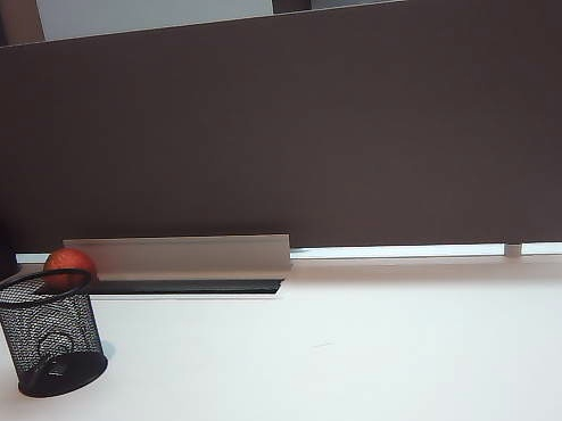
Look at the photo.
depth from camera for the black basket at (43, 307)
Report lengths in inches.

About 18.5 inches from the camera.

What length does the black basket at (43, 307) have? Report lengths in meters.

Best guess, 0.124 meters.

